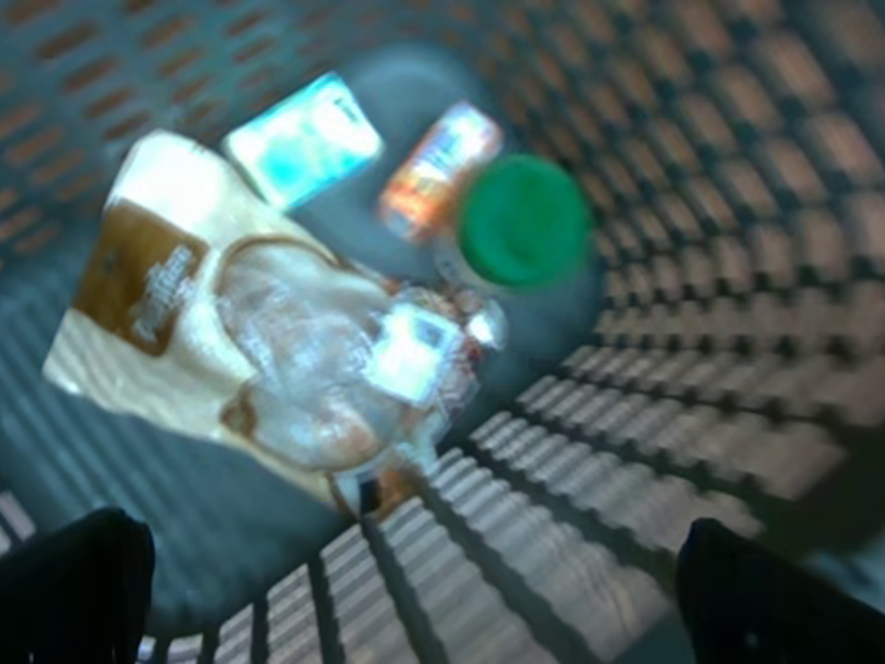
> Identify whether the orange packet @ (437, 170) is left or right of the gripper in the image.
right
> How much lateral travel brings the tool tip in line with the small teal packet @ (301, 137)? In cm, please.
6.2 centimeters left
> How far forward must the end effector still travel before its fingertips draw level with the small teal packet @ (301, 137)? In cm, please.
~28.5 centimeters
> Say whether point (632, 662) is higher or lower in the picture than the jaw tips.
lower
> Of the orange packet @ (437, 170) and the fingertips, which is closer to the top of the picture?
the orange packet @ (437, 170)
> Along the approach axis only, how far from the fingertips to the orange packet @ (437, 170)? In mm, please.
~265 millimeters
